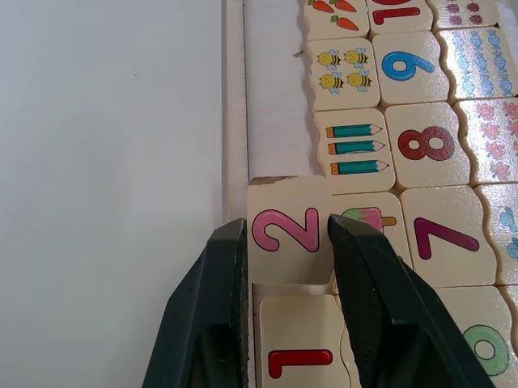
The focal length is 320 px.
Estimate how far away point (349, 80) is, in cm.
13.4
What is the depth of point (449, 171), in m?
0.119
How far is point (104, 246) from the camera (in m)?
0.123
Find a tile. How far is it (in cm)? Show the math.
Pixel: (429, 155)
Opposite edges: (393, 151), (458, 140)
Size in pixels = sqrt((458 - 393)^2 + (151 - 140)^2) = 66 px
Physical size: about 2.6 cm
Depth = focal length * physical size / size in pixels = 320 * 2.6 / 66 = 12.6 cm
